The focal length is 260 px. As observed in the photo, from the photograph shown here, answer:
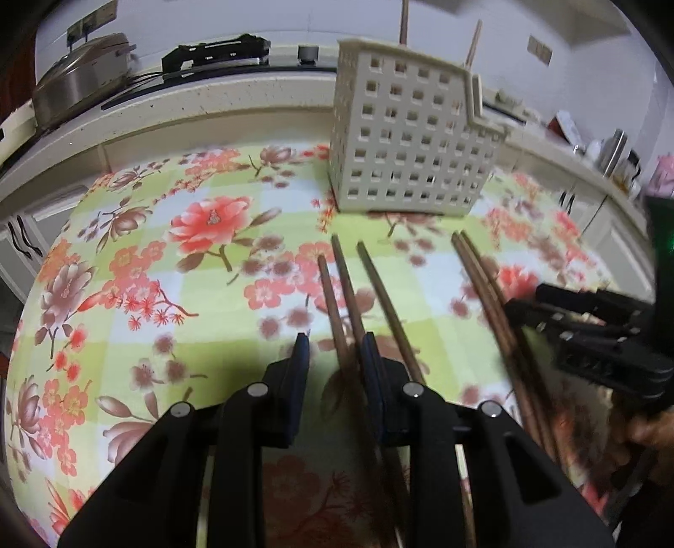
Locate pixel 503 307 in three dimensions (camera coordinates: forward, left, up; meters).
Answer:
(0.176, -0.134, -0.024)

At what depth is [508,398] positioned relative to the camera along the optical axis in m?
0.131

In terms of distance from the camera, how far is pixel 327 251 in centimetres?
19.6

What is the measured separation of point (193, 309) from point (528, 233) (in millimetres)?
361

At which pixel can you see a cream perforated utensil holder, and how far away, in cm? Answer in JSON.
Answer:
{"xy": [411, 139], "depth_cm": 17.3}

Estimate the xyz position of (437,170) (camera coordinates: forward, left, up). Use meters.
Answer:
(0.197, -0.087, 0.092)

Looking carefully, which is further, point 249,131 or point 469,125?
point 249,131

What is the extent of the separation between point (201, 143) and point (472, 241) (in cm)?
35.4

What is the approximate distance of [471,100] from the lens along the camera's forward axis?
141 mm

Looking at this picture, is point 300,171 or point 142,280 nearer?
point 142,280

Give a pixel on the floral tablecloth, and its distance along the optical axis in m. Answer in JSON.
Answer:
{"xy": [177, 261], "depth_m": 0.173}

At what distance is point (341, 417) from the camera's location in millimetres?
121

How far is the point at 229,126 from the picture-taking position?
0.277 metres

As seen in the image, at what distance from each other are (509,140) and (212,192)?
46.1 centimetres

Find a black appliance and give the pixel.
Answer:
(215, 55)

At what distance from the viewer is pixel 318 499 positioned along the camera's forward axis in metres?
0.092

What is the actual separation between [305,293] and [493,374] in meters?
0.139

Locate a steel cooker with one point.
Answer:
(80, 80)

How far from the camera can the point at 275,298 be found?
164mm

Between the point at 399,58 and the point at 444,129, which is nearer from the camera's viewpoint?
the point at 399,58

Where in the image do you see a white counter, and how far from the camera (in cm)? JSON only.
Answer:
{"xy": [211, 97], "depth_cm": 22.6}

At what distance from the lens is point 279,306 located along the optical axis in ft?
0.526
